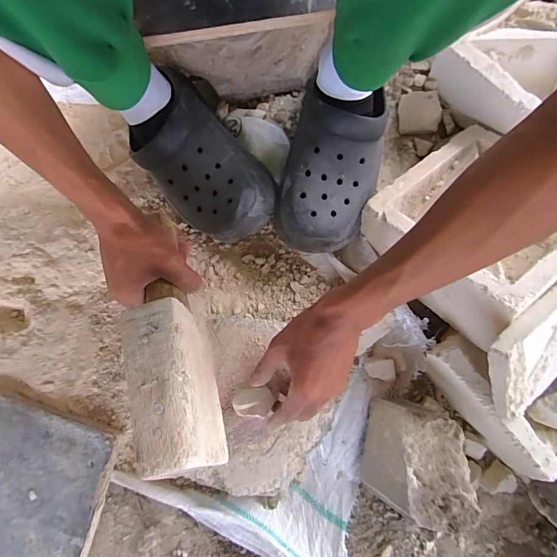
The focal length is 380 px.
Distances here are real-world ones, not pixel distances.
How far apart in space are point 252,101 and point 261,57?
7.0 centimetres

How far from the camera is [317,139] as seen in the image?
435 millimetres

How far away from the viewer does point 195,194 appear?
465 mm

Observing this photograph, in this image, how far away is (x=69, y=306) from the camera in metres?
0.47

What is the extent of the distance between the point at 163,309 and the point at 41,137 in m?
0.17

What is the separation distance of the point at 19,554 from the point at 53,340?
0.25 meters

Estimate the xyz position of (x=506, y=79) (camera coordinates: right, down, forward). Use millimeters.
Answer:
(261, -228, 435)

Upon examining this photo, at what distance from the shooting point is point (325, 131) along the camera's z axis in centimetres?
42.8

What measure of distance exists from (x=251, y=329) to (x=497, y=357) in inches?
10.11

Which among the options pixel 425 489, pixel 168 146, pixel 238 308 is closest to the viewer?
pixel 425 489

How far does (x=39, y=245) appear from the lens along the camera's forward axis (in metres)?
0.46

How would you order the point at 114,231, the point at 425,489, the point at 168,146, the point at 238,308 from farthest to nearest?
1. the point at 238,308
2. the point at 168,146
3. the point at 425,489
4. the point at 114,231

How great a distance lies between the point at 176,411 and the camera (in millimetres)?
292

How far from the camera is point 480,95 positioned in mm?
463

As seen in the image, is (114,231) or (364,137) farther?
(364,137)

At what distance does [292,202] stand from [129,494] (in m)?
0.41

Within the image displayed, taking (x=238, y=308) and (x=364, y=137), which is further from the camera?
(x=238, y=308)

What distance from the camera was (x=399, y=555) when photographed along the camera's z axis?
0.46 m

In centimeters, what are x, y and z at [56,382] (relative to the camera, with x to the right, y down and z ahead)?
(-27.1, 12.6, 46.3)

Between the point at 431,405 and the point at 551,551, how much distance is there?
0.23 metres

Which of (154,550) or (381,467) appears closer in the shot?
(381,467)

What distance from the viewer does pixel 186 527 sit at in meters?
0.47

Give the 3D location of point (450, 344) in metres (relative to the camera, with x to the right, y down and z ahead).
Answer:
(0.190, 0.073, 0.419)
